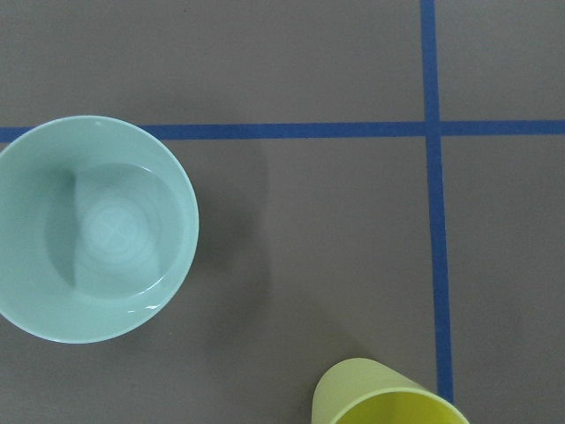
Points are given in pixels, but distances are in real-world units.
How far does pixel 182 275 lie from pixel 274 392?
10.0 cm

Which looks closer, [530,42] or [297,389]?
[297,389]

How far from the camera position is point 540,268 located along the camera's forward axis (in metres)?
0.264

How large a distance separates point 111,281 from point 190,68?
142 mm

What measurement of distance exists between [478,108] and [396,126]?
0.056 meters

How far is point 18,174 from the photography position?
227mm

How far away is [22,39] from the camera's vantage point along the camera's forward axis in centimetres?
26.1

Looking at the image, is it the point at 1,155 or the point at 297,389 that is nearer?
the point at 1,155

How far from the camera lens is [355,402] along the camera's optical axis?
175mm

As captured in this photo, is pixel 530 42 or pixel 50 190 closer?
pixel 50 190

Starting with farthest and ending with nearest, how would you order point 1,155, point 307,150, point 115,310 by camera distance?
1. point 307,150
2. point 115,310
3. point 1,155

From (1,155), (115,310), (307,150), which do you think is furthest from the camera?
(307,150)

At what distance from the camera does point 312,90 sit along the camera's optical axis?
0.266 meters

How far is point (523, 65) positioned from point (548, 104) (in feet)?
0.100

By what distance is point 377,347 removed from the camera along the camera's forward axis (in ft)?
0.842

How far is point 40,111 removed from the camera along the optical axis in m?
0.259

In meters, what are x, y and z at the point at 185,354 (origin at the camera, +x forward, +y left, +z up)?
(0.252, 0.060, -0.086)

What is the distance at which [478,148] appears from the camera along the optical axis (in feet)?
0.878

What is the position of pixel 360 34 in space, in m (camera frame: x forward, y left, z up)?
(0.270, -0.051, 0.119)

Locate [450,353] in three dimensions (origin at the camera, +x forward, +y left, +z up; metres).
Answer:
(0.258, -0.105, -0.088)

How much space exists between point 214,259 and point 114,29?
0.529 feet

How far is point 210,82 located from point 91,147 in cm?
8.3

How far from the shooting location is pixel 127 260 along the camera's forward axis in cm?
25.2
